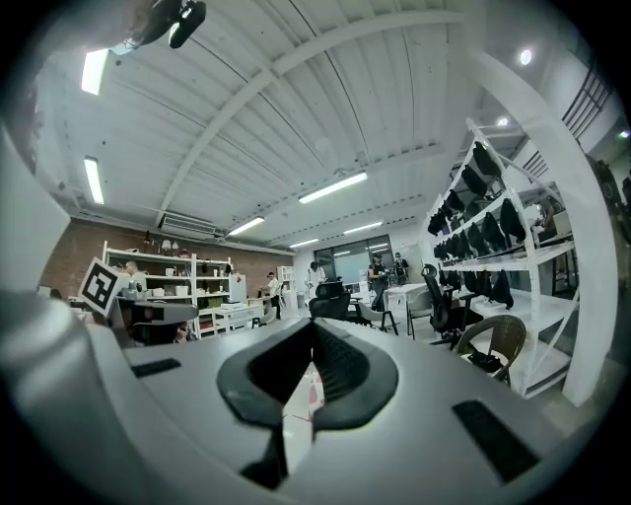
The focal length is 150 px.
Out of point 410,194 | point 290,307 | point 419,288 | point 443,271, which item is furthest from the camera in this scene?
point 290,307

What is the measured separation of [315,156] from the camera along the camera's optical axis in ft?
6.597

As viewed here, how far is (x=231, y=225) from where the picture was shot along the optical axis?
3877 mm

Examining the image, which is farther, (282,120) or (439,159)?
(439,159)

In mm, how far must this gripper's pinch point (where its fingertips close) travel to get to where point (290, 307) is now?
5203

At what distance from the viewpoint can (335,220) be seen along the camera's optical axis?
4534 mm

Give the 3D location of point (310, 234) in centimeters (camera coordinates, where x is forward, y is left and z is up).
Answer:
(490.6, 17.7, 43.7)

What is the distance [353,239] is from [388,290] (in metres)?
2.558

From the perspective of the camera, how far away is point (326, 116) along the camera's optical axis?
1401 millimetres

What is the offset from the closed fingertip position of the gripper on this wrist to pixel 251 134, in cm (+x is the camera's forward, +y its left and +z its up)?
(138.7, 77.5, 144.3)

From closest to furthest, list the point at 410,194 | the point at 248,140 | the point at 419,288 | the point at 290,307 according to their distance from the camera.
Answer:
the point at 248,140
the point at 419,288
the point at 410,194
the point at 290,307

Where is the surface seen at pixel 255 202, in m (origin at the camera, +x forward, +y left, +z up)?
(3.006, 1.281, 0.963)

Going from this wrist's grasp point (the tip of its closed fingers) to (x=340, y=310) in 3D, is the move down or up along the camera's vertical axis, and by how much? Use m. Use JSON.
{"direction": "down", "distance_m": 0.671}

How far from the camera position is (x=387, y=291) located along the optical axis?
2539mm

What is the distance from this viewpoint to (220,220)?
347.5cm

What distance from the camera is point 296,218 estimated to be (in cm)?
405.8

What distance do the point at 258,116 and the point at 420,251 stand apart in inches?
209.81

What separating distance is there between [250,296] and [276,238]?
7.285ft

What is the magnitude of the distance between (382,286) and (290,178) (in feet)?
8.054

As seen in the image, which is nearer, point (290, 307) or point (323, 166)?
point (323, 166)

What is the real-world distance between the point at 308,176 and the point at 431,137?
2.103 m

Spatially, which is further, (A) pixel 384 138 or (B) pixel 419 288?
(B) pixel 419 288

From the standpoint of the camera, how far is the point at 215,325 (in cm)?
228.2

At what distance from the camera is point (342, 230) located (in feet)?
15.652

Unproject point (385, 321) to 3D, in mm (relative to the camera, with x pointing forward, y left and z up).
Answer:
(1769, -947, -990)

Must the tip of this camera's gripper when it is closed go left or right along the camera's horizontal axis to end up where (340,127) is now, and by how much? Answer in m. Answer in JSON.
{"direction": "right", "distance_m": 0.323}

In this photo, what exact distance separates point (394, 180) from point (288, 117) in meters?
2.393
